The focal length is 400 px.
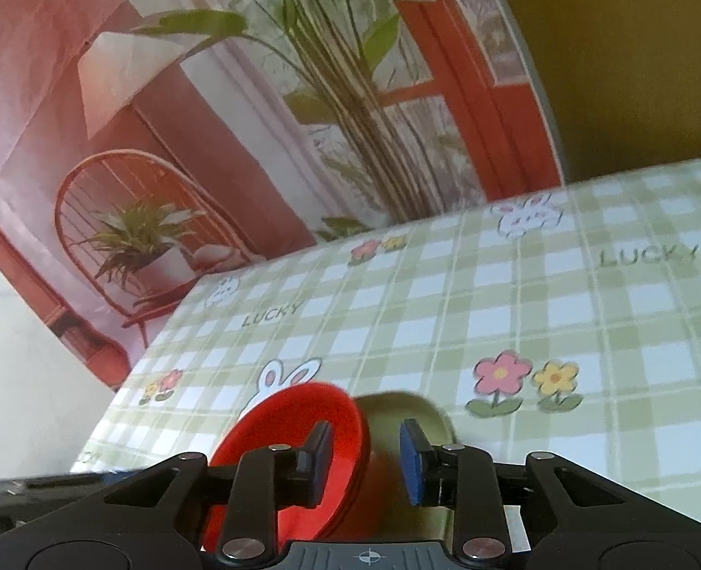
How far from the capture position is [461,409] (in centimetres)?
26.1

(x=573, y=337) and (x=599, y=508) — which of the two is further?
(x=573, y=337)

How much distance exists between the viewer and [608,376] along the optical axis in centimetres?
22.0

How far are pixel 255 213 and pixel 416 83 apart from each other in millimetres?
332

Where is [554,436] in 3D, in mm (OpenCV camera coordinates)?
(121, 87, 210)

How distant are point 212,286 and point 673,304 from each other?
0.653 m

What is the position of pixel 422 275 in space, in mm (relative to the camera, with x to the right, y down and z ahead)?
(72, -10, 410)

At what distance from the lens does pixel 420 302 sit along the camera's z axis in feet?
1.234

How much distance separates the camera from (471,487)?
2.85 inches

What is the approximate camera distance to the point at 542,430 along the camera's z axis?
0.218m

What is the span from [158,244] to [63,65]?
392mm

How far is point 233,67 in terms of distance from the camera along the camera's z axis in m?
0.469

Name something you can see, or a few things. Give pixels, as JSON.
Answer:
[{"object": "pale green dish", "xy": [413, 411]}]

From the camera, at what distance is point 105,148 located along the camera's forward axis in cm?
57.0

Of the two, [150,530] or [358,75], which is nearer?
[150,530]

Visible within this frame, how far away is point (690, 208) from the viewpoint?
28.7 centimetres

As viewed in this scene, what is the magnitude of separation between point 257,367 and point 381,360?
0.149 metres

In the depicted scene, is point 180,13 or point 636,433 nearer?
point 636,433
